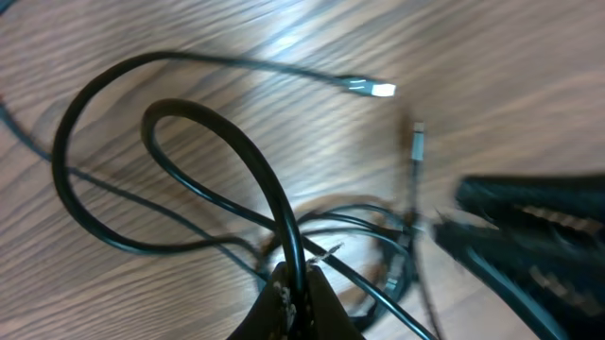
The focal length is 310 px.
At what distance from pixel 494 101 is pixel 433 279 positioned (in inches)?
6.59

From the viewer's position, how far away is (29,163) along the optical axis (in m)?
0.19

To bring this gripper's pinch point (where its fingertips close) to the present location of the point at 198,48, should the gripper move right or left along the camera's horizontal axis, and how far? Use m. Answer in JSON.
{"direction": "left", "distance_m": 0.064}

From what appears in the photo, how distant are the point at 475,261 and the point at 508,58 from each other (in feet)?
0.62

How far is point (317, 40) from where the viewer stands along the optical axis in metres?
0.20

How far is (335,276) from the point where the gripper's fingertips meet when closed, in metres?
0.18

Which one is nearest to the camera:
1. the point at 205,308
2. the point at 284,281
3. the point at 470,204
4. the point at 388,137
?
the point at 284,281

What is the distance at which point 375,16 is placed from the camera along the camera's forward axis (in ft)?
0.66

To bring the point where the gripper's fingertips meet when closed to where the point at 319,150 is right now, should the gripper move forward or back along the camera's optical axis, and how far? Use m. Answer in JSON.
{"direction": "forward", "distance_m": 0.129}

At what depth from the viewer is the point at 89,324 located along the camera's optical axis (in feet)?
0.78

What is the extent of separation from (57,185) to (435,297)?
1.070 feet

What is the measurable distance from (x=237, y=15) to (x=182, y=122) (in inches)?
2.95

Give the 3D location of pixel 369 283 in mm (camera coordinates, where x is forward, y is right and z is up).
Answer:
(265, 57, -98)

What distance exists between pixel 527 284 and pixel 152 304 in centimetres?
24.9

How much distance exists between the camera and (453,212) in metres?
0.27

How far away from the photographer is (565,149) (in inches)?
10.52

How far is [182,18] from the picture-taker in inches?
7.10

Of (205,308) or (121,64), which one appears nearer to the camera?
(121,64)

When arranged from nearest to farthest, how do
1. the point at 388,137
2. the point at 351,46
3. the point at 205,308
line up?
the point at 351,46, the point at 388,137, the point at 205,308

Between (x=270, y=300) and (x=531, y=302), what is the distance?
9.8 centimetres

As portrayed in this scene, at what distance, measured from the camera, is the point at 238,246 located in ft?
0.78

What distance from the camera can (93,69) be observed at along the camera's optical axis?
0.591 ft

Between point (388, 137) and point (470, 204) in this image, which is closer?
point (470, 204)

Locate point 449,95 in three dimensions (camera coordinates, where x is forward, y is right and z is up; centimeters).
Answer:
(22.9, 10.9, 5.6)

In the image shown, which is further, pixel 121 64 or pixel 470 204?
pixel 121 64

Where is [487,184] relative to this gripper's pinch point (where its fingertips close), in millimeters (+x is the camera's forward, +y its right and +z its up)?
(35, 79, 28)

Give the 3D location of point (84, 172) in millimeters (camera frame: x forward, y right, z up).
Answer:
(198, -143, -1)
